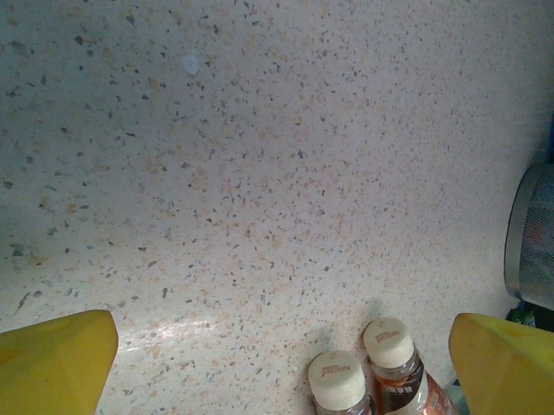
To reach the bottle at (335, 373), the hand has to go right.
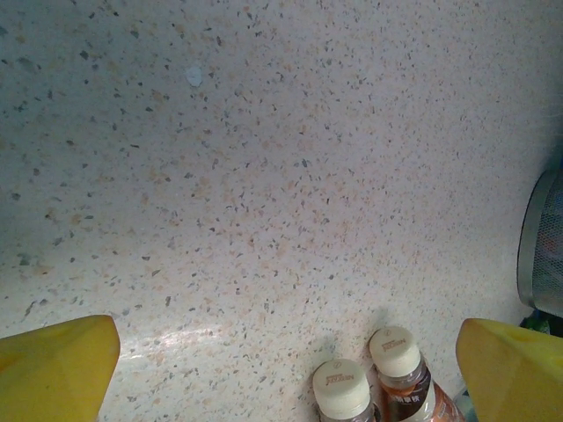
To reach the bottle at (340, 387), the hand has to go right.
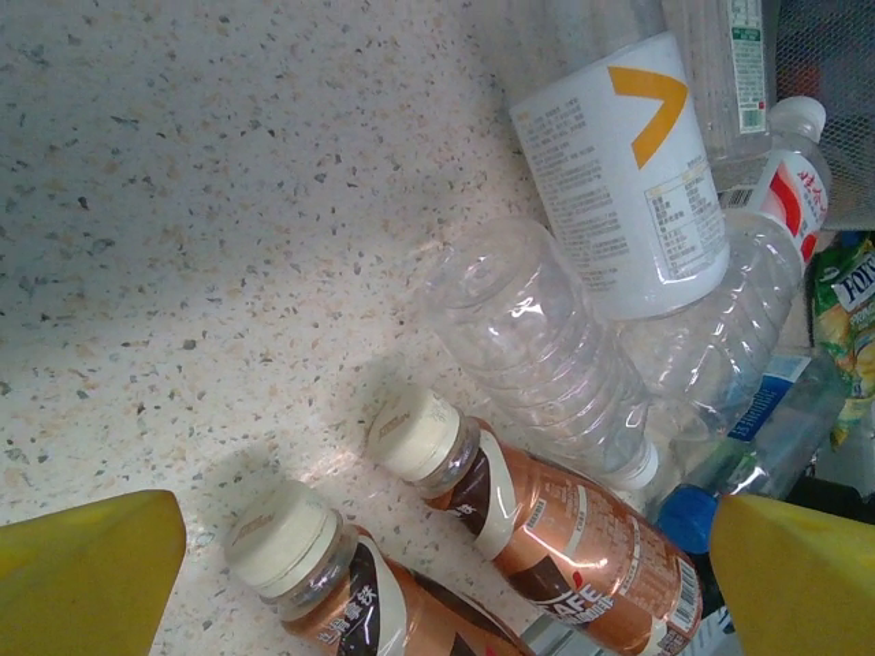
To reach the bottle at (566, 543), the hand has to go right.
